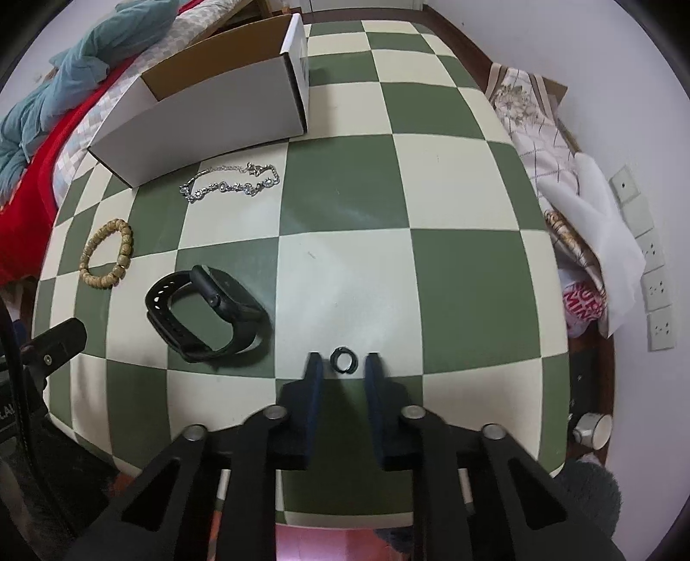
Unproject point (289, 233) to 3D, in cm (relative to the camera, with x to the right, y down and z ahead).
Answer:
(-3.2, -3.5, 15.2)

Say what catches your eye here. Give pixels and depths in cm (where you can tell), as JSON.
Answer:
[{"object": "white cardboard box", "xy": [216, 108], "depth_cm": 12.9}, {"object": "silver chain bracelet", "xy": [231, 181]}, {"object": "small black ring", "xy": [343, 360]}, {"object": "cup", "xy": [593, 427]}, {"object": "checked table", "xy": [453, 281], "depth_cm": 13.8}, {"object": "black watch", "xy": [207, 311]}]

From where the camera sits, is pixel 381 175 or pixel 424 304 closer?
pixel 424 304

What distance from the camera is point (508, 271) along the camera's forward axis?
13.6 centimetres

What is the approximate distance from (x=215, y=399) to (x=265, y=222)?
0.362 ft

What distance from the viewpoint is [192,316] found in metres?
0.145

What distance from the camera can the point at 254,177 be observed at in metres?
0.166

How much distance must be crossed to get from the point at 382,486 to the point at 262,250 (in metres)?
0.150

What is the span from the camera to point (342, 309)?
0.456ft

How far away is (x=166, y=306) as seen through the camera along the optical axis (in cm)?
14.2

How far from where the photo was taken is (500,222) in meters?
0.144

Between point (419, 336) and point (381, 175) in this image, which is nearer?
point (419, 336)

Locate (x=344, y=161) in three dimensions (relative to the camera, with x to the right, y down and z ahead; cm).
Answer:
(0.1, -8.8, 16.3)

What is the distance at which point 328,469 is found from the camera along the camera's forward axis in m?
0.118

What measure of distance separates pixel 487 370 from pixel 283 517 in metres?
0.144

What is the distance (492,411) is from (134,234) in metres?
0.283

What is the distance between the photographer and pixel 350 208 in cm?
15.3

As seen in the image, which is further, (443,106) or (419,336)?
(443,106)
